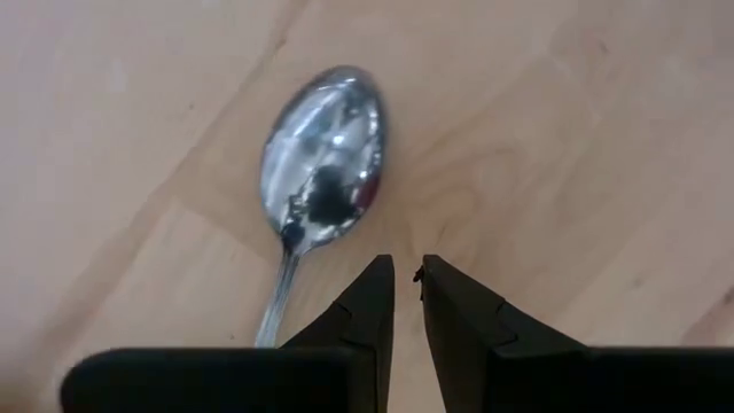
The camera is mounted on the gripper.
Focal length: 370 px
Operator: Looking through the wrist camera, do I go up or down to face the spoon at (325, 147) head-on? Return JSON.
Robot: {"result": "up"}
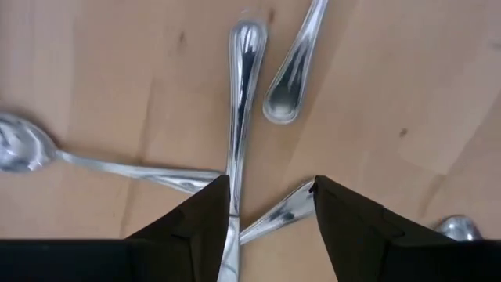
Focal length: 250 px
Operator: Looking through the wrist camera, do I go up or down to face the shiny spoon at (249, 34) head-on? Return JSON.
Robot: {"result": "up"}
